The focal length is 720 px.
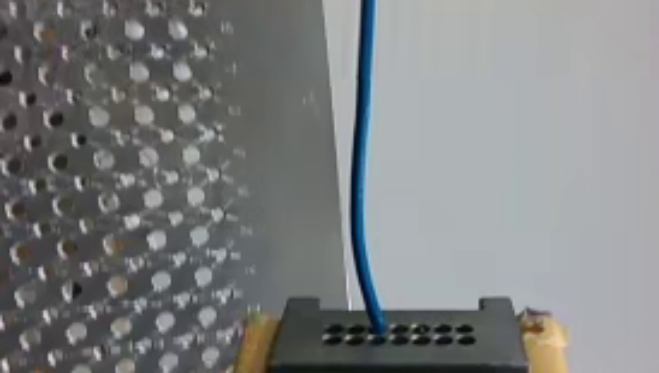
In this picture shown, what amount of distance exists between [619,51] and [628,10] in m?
0.03

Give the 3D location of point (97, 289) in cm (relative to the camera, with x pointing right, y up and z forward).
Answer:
(-11.0, -5.0, 35.3)

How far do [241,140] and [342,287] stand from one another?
9.1cm

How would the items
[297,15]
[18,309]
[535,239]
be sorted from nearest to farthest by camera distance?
[18,309] < [297,15] < [535,239]

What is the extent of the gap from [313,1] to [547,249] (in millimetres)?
188

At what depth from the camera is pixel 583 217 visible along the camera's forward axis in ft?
1.36

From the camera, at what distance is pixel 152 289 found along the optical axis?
0.36 meters

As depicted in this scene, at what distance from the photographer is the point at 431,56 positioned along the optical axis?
0.40m

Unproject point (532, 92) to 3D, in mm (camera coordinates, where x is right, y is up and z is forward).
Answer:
(116, 54, 408)

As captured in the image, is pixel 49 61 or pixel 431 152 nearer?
pixel 49 61

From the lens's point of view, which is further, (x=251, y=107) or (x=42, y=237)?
(x=251, y=107)

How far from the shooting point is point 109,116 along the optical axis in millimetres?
358

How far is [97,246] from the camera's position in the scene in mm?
354

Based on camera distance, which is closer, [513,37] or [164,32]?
[164,32]

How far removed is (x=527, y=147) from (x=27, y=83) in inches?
10.15

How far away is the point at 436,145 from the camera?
395mm

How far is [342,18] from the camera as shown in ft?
1.27

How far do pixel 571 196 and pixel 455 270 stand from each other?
0.08 m

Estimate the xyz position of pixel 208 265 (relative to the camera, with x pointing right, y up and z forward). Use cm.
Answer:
(-6.0, -3.9, 36.3)

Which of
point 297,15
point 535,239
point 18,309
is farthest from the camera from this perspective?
point 535,239

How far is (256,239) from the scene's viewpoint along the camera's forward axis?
1.211ft

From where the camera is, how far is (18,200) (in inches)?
13.70

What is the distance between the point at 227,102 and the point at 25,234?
11.2 cm
